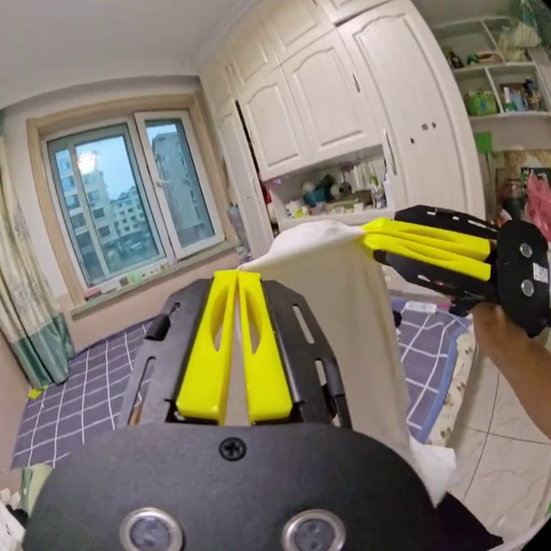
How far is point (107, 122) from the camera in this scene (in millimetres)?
1903

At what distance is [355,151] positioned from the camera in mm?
1565

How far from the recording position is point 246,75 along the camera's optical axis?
1.832 m

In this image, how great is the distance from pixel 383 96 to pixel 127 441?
187.8 cm

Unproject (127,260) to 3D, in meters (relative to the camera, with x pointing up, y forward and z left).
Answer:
(0.176, 2.331, 1.739)

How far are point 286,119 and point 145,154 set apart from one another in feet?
5.768

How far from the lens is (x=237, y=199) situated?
264.6cm

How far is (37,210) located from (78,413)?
2021 millimetres

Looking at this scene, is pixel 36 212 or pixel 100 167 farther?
pixel 100 167

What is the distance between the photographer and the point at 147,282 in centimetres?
229.0

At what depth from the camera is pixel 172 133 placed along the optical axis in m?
2.467

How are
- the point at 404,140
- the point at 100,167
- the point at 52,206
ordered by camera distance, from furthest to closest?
the point at 100,167
the point at 52,206
the point at 404,140

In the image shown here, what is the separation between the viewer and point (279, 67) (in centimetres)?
158.8

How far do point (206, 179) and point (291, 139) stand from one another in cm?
145.4

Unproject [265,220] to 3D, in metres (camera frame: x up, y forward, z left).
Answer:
(0.595, 2.444, 0.102)

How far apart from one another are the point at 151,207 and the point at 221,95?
5.222 feet

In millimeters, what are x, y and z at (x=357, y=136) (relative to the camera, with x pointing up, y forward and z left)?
(1002, 1478, -640)

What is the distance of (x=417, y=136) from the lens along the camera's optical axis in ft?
3.880

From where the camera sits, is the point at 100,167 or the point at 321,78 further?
the point at 100,167

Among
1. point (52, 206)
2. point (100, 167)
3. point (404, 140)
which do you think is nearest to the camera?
point (404, 140)

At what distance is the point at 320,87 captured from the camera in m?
1.469

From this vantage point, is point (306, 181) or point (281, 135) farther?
point (306, 181)

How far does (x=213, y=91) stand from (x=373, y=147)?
204.6 centimetres
